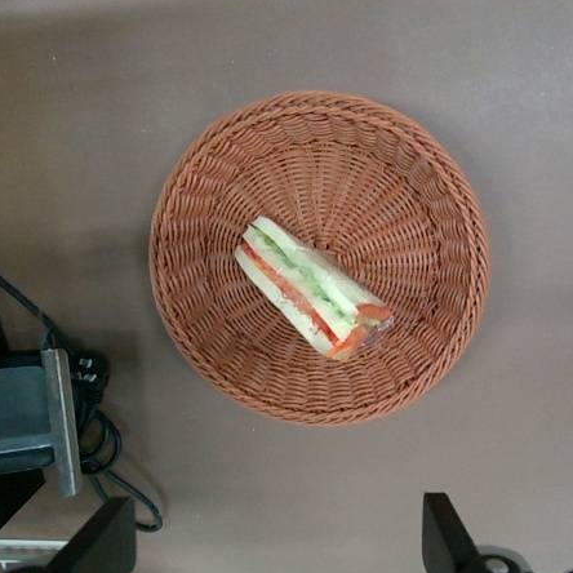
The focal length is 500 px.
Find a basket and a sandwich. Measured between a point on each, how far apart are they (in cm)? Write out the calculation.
Basket: at (438, 181), depth ~ 41.8 cm
Sandwich: at (310, 289), depth ~ 39.8 cm
Gap across the image ~ 13.9 cm
Depth gap = 41.8 - 39.8 = 2.0 cm
Total distance = sqrt(gap across the image**2 + depth gap**2) = sqrt(13.9**2 + 2.0**2) = 14.0 cm
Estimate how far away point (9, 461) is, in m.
0.47
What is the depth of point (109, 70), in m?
0.45
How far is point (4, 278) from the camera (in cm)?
50.5
